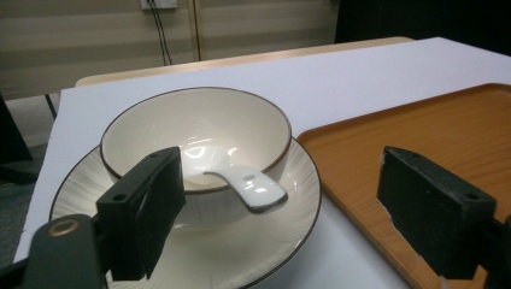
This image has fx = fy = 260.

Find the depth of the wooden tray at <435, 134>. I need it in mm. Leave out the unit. 289
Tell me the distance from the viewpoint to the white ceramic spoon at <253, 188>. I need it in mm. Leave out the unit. 112
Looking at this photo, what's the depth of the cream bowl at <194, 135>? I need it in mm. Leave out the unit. 217
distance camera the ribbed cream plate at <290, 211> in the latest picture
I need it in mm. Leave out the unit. 186
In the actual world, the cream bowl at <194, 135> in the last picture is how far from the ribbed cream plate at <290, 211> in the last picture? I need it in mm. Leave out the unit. 98
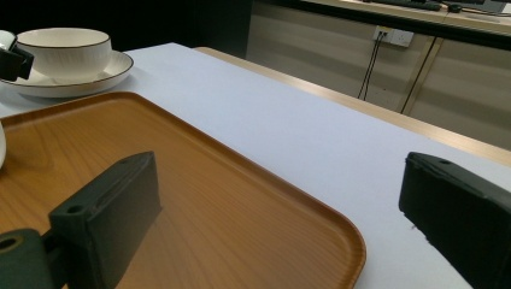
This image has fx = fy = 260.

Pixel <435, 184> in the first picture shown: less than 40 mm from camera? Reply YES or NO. NO.
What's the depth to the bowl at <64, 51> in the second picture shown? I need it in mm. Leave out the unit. 341
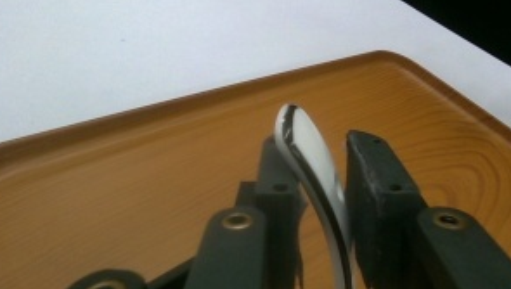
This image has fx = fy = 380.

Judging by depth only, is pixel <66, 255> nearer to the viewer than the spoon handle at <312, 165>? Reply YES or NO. NO.
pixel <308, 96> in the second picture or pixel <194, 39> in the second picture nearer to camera pixel <308, 96> in the second picture
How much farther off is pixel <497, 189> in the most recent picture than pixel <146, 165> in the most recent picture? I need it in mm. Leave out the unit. 63
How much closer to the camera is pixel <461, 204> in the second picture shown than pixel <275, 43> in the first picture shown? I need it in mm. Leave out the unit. 1560
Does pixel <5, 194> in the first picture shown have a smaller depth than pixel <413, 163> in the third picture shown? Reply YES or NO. NO.
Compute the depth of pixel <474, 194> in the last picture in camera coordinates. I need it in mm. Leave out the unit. 256
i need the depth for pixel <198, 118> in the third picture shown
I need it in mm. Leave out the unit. 241
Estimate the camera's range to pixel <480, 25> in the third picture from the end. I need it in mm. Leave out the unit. 1016
